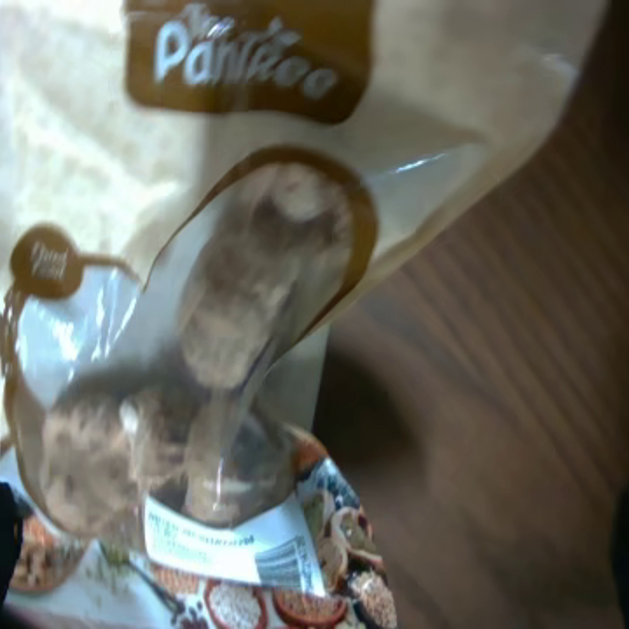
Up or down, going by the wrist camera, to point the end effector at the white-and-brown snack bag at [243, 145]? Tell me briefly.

Nudge it up.

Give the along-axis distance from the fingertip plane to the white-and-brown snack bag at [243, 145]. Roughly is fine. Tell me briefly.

That'd be 75 millimeters.

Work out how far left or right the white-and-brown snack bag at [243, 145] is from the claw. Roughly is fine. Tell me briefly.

Should be 8 millimeters left.

